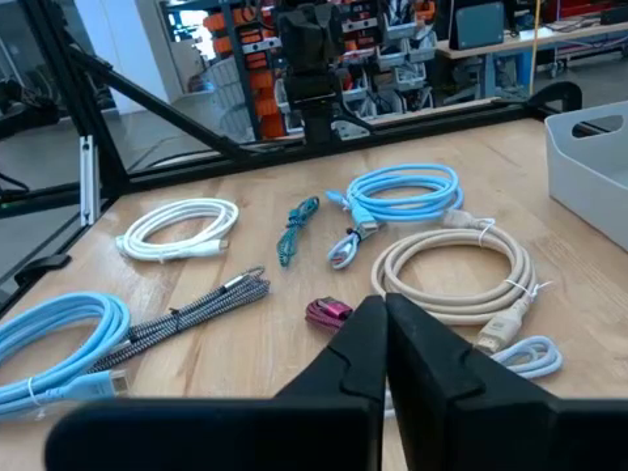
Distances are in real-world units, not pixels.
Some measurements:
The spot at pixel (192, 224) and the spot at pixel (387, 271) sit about 312 mm from each other.
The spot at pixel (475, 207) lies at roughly 463 mm from the camera.
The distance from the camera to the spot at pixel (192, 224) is 576 mm.
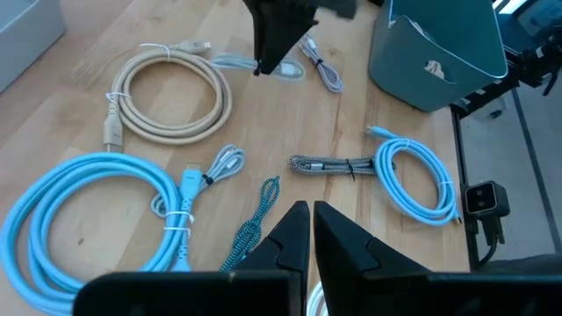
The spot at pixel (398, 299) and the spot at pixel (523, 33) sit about 2818 mm from each other.
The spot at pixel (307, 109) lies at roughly 418 mm from the camera.
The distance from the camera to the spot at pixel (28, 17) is 279 mm.
